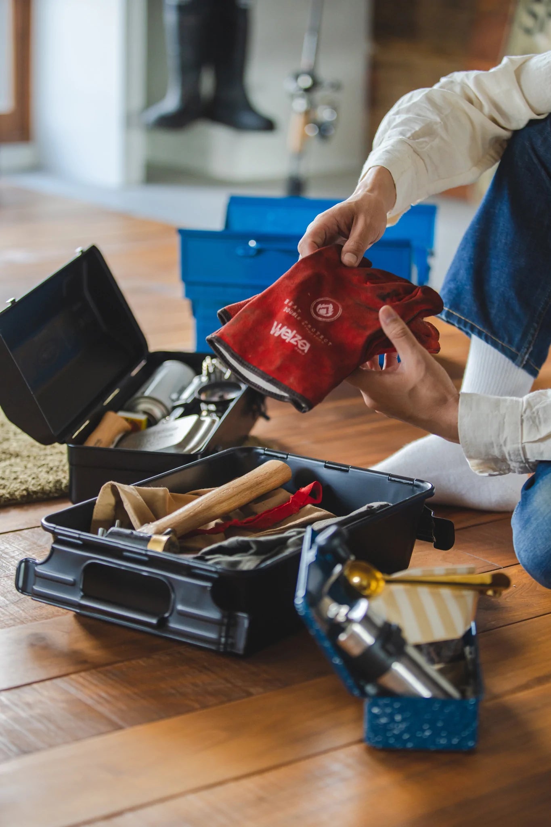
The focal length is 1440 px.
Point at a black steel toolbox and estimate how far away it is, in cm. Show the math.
Position in the image: (210, 586)
Endpoints: (19, 590), (452, 523)
Span in the image = √((452 - 19)² + (590 - 523)²) = 438 px
Physical span ≈ 38.1 cm
Distance = focal length · physical span / span in the image = 1440 · 38.1 / 438 = 125.3 cm
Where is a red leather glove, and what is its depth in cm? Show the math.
Position in the image: (319, 326)
Endpoints: (221, 358), (433, 290)
Span in the image = √((433 - 221)² + (358 - 290)²) = 223 px
Physical span ≈ 19.3 cm
Distance = focal length · physical span / span in the image = 1440 · 19.3 / 223 = 124.6 cm
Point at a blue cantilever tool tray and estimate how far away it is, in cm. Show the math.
Position in the image: (276, 250)
Endpoints: (182, 265), (432, 228)
Span in the image = √((432 - 182)² + (265 - 228)²) = 253 px
Physical span ≈ 33.2 cm
Distance = focal length · physical span / span in the image = 1440 · 33.2 / 253 = 189.0 cm
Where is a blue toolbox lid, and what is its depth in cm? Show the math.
Position in the image: (310, 208)
Endpoints: (227, 210), (434, 227)
Span in the image = √((434 - 227)² + (227 - 210)²) = 208 px
Physical span ≈ 30.2 cm
Distance = focal length · physical span / span in the image = 1440 · 30.2 / 208 = 209.1 cm
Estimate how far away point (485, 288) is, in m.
1.47
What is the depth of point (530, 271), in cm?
144.4
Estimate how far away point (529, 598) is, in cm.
133.9
